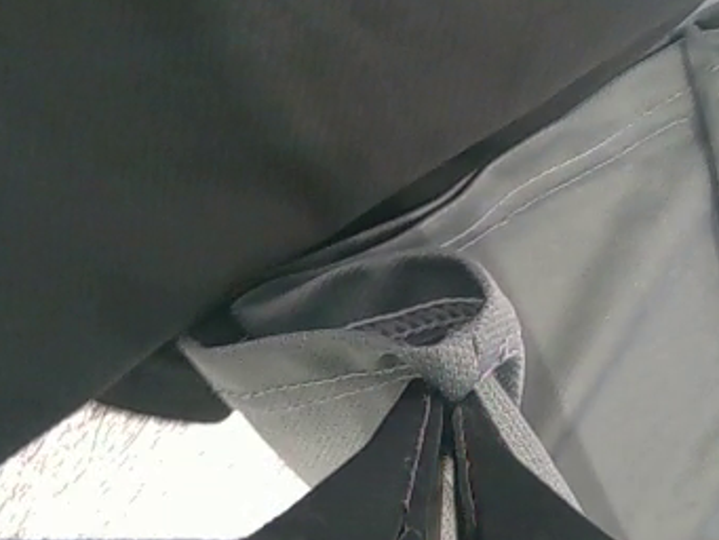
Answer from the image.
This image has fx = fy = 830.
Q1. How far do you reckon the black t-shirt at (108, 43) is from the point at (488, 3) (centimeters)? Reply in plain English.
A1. The vector from the black t-shirt at (108, 43) to the point at (488, 3) has a length of 6.3 centimeters.

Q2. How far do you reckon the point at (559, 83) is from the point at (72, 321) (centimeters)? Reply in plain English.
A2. The vector from the point at (559, 83) to the point at (72, 321) has a length of 9.7 centimeters.

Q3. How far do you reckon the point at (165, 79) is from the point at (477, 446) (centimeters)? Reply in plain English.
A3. The vector from the point at (165, 79) to the point at (477, 446) has a length of 8.0 centimeters.

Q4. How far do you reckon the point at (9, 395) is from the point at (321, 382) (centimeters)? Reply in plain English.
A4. The vector from the point at (9, 395) to the point at (321, 382) has a length of 5.5 centimeters.

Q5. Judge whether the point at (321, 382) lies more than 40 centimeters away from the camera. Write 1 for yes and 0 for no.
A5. 0

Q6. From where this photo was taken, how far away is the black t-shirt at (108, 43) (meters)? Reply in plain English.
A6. The estimated depth of the black t-shirt at (108, 43) from the camera is 0.138 meters.

